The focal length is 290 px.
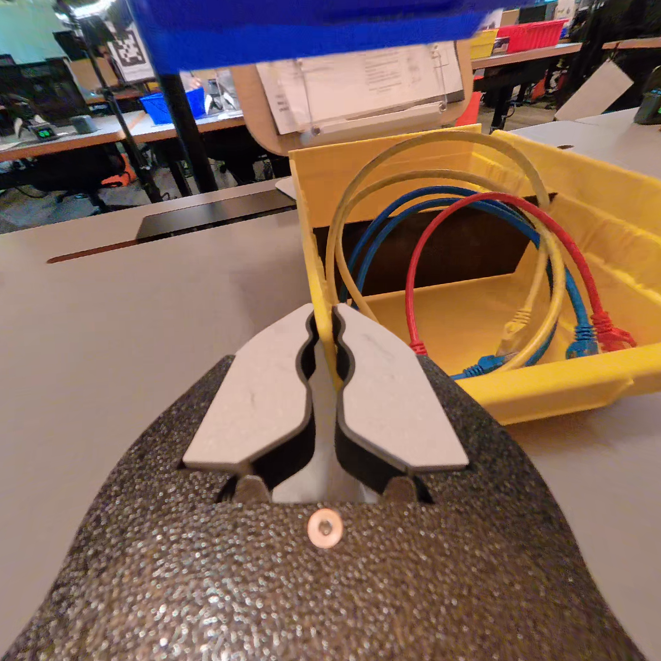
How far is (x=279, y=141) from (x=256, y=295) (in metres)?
0.211

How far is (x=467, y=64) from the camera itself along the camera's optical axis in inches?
16.40

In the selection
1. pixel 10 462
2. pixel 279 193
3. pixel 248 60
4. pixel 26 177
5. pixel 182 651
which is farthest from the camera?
pixel 26 177

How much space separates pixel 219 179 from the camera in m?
2.798

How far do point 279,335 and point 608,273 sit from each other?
0.736ft

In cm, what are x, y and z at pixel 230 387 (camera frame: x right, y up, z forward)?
(-2.9, -1.6, 8.1)

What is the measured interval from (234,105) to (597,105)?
3.045 metres

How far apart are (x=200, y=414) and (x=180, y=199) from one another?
60.2cm

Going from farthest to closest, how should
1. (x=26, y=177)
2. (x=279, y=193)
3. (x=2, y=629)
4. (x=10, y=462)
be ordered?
(x=26, y=177) > (x=279, y=193) > (x=10, y=462) > (x=2, y=629)

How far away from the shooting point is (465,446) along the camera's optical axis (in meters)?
0.067

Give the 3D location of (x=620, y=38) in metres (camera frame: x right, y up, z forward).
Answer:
(2.420, 2.446, 2.450)

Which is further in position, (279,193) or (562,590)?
(279,193)

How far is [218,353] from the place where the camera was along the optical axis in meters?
0.246

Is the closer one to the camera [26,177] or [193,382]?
[193,382]

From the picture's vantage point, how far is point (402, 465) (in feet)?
0.207

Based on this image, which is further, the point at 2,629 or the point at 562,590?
the point at 2,629

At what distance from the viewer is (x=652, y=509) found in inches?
5.62

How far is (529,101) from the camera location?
4349 mm

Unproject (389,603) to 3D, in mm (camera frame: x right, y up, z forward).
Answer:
(8, -39, 41)

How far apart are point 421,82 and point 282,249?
0.989ft

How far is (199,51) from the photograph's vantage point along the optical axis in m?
0.100

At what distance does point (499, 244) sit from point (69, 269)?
1.688 feet

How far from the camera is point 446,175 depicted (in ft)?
0.696
